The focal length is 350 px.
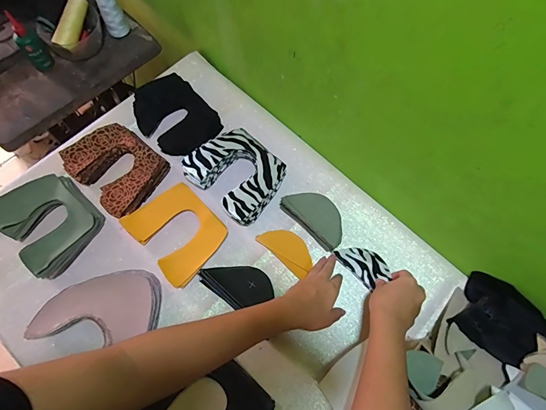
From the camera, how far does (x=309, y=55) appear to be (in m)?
0.516

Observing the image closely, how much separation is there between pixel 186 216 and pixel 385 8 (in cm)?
41.5

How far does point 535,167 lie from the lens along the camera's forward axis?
1.225 ft

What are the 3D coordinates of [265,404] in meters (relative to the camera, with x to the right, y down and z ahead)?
(-0.012, 0.293, 0.494)

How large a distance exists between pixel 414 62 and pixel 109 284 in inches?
20.26

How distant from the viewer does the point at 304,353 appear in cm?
52.1

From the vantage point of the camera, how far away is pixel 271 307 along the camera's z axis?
430 mm

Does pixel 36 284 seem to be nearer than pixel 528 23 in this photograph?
No

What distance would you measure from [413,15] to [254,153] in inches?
12.69

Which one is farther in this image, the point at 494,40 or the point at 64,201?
the point at 64,201

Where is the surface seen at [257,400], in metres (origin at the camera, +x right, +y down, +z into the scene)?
(-0.024, 0.290, 0.496)

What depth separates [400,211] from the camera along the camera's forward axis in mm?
602

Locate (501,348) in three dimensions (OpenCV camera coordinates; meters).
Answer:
(0.322, 0.204, 0.495)

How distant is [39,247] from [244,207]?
33.8 centimetres

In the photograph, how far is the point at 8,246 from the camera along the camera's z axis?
0.582 metres

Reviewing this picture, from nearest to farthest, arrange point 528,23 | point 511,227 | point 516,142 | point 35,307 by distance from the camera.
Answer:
point 528,23
point 516,142
point 511,227
point 35,307

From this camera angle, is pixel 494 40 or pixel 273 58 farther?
pixel 273 58

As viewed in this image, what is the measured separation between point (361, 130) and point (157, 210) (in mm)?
360

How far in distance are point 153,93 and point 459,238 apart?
1.963 ft

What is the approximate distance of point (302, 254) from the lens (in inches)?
23.02

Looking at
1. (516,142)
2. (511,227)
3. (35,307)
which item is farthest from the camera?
(35,307)

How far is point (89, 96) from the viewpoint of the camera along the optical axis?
2.403 feet

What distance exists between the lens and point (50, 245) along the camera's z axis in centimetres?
54.4
